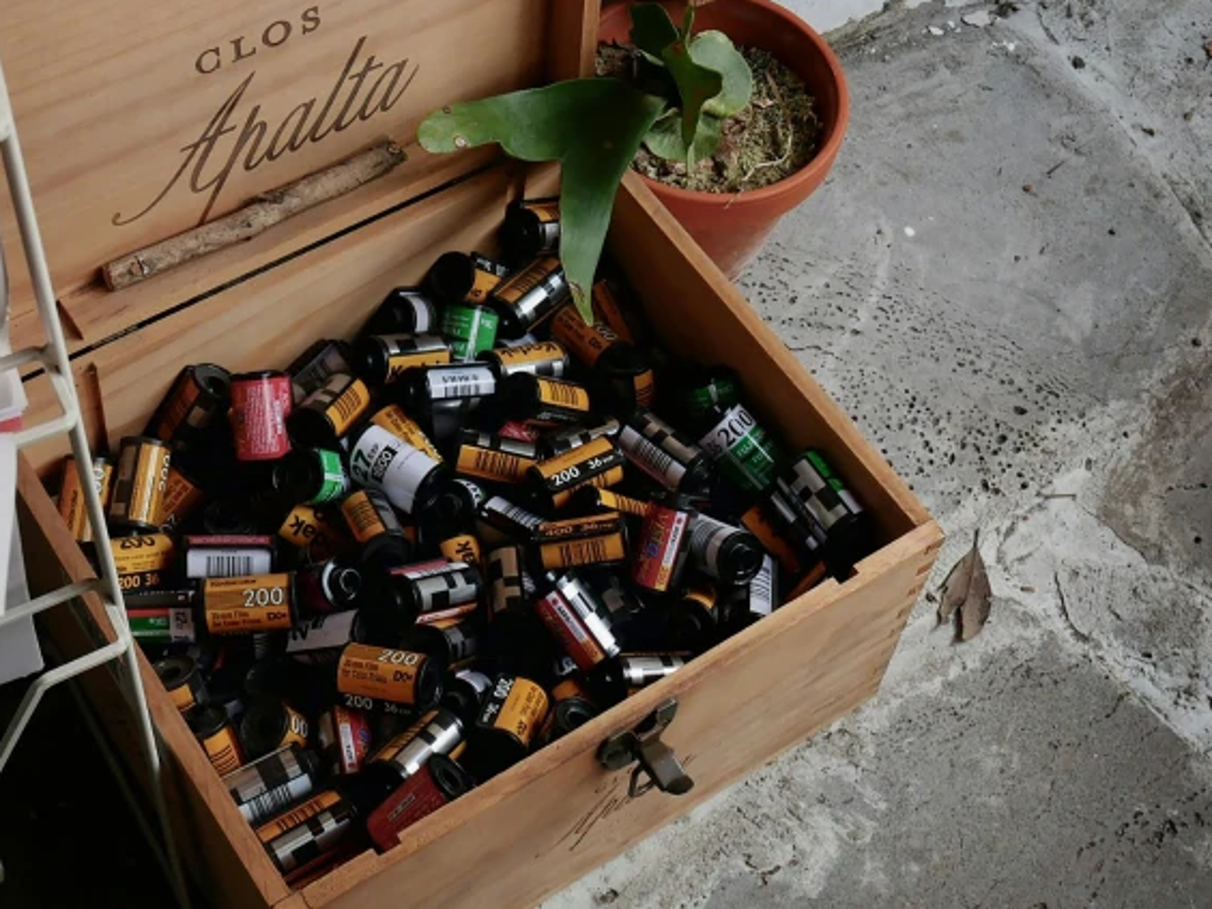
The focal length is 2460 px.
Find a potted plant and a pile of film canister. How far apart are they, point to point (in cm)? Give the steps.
Potted plant: at (675, 123), depth ~ 115.0 cm
Pile of film canister: at (445, 542), depth ~ 109.3 cm
Gap across the image ~ 21.7 cm
Depth gap = 115.0 - 109.3 = 5.7 cm
Total distance = sqrt(gap across the image**2 + depth gap**2) = sqrt(21.7**2 + 5.7**2) = 22.4 cm
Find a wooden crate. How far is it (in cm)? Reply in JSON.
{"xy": [564, 776], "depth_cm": 98.1}
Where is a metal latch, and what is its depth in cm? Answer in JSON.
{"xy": [647, 755], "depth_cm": 98.3}
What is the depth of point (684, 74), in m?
1.115
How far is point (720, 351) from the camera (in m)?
1.130
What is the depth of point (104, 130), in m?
1.001
